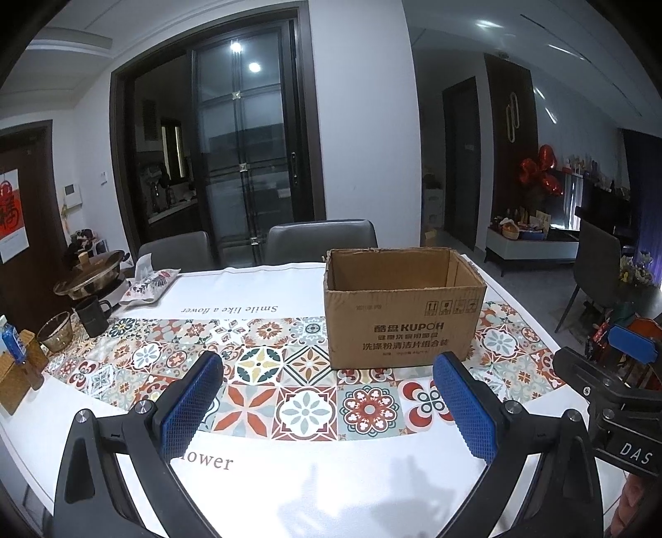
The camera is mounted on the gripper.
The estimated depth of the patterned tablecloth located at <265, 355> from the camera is 44 centimeters.
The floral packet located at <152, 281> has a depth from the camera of 64 centimeters.
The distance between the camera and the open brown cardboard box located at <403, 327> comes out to 34 centimeters.
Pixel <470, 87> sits 189 centimeters from the camera.
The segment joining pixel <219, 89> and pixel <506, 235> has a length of 260 centimeters.
